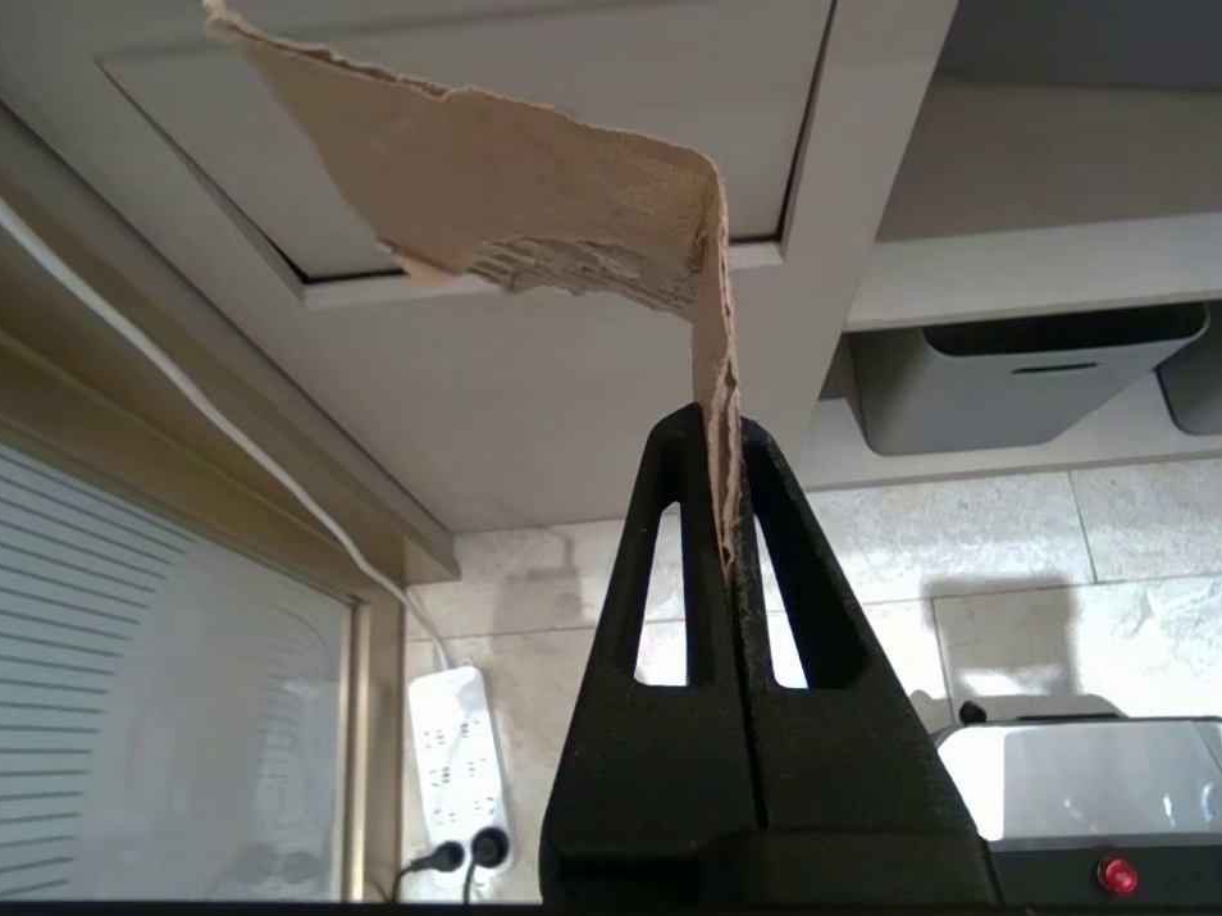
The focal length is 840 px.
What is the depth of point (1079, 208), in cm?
65.9
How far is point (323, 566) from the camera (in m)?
0.824
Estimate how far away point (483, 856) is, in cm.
89.9
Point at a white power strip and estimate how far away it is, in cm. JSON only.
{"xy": [451, 721], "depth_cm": 96.6}
